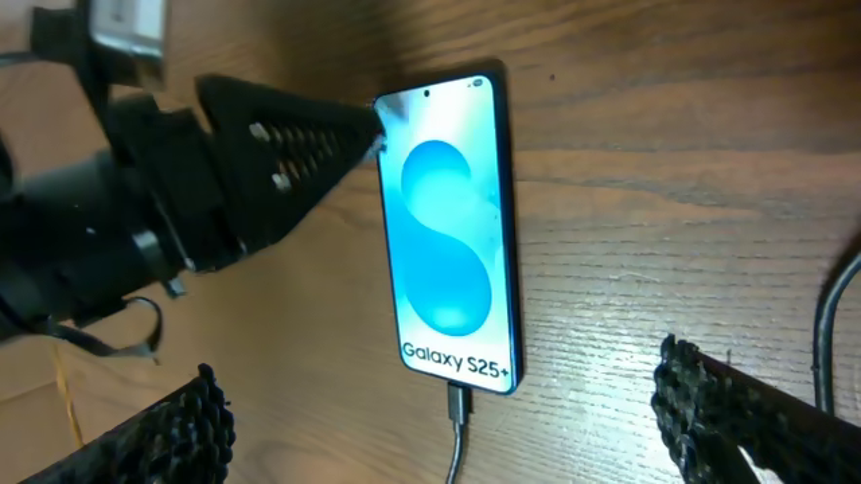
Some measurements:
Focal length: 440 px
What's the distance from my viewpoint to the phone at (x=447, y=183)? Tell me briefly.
Looks like 21.5 cm.
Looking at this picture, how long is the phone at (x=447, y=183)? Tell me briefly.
Estimated 15.4 cm.
